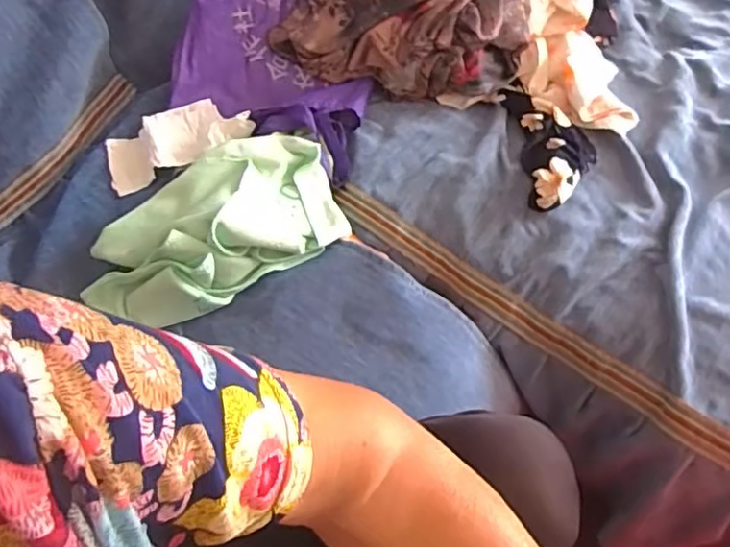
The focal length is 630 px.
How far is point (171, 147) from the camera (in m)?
0.649
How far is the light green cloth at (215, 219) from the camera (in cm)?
57.3
